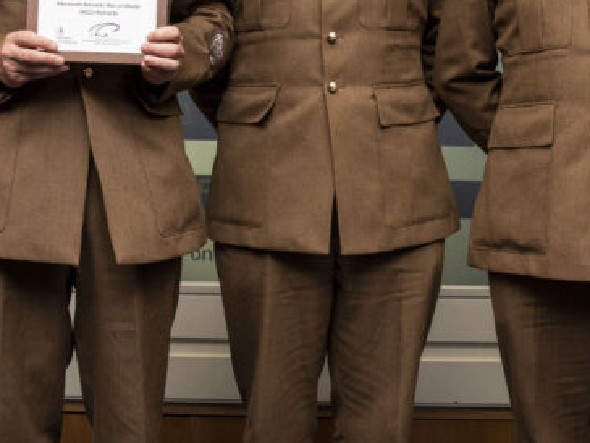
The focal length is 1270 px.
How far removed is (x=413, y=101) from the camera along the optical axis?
2627 millimetres

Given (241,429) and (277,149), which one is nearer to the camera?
(277,149)

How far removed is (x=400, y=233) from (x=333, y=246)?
0.46 ft

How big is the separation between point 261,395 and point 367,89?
2.21ft

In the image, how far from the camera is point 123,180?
2.37m

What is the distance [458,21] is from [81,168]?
2.73 ft

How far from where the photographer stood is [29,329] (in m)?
2.44

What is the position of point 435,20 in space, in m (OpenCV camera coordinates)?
(0.30, -0.43, 2.73)

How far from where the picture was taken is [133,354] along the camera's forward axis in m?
2.47

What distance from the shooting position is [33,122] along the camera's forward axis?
2.37 m

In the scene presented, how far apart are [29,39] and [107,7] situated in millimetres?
153

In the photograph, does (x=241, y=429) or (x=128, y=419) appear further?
(x=241, y=429)

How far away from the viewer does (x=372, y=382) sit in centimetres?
269

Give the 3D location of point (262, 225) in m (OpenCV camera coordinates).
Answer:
(-0.07, 0.01, 2.58)

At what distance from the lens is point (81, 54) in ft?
7.38

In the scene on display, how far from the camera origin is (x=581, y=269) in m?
2.42

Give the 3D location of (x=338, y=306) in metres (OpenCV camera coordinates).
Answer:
(0.09, 0.18, 2.71)

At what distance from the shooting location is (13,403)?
8.03 ft

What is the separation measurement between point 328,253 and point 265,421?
0.38 m

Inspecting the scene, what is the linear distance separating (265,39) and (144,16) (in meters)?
0.37

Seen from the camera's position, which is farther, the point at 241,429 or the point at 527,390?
the point at 241,429
